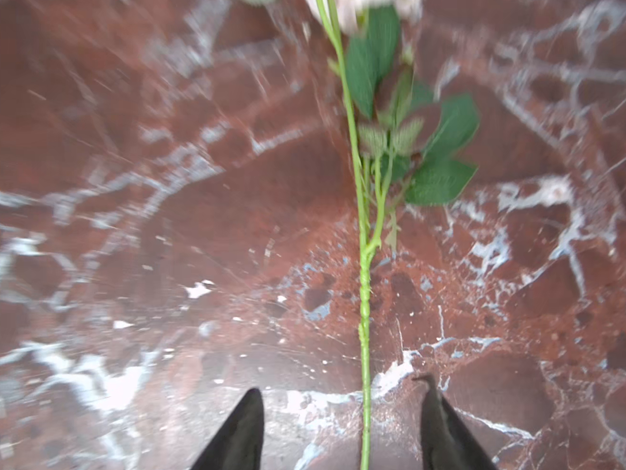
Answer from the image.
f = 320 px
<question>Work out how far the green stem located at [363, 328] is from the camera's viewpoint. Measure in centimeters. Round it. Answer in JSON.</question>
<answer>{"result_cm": 21}</answer>
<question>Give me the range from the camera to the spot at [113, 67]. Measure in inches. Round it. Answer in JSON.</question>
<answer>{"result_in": 8}</answer>
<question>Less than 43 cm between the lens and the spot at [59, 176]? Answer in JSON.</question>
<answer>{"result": true}</answer>
